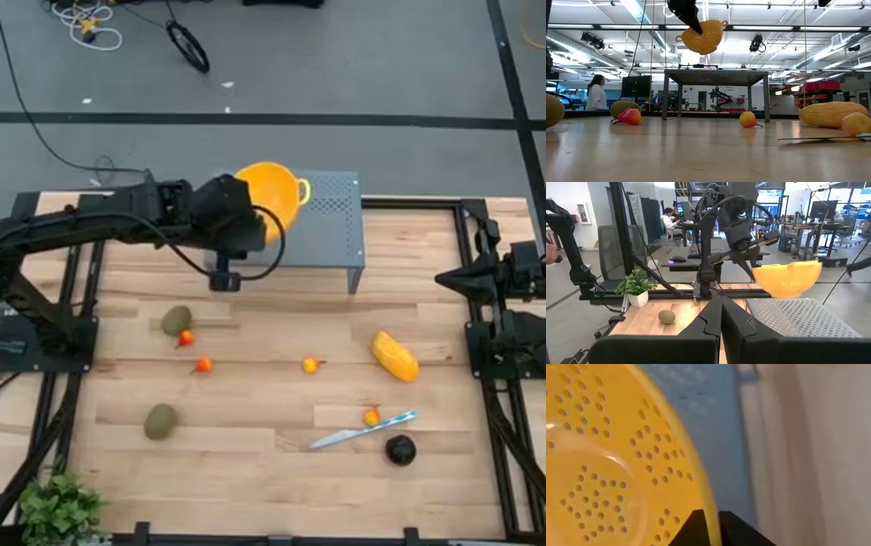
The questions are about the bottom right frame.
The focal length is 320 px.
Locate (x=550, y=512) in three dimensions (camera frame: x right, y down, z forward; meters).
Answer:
(-0.082, 0.030, 0.160)

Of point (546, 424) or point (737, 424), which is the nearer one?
point (546, 424)

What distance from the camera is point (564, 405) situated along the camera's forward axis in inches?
5.54

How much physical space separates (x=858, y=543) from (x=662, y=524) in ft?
0.828

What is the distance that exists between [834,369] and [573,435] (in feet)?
1.042

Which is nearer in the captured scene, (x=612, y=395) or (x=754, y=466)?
(x=612, y=395)

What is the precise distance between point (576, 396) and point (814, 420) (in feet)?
0.959

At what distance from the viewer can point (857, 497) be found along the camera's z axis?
13.16 inches

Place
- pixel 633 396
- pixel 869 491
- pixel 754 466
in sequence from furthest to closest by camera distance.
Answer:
1. pixel 754 466
2. pixel 869 491
3. pixel 633 396

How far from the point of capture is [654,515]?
0.479 ft

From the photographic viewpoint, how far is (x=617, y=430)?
0.463 ft

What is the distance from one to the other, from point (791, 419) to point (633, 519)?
27.2 centimetres

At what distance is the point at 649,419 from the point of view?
12.5 cm

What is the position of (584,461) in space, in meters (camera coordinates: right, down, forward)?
(-0.062, 0.003, 0.156)

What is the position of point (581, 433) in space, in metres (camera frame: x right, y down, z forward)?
(-0.061, -0.010, 0.150)

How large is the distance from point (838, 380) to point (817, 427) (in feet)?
0.189

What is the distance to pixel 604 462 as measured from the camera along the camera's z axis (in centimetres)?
15.4

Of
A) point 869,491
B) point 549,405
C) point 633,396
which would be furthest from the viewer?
point 869,491

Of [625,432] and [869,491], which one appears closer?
[625,432]

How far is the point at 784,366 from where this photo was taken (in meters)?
0.400

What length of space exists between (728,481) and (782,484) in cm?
15.3

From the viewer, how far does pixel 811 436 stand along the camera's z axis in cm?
36.7

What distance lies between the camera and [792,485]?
0.359 meters
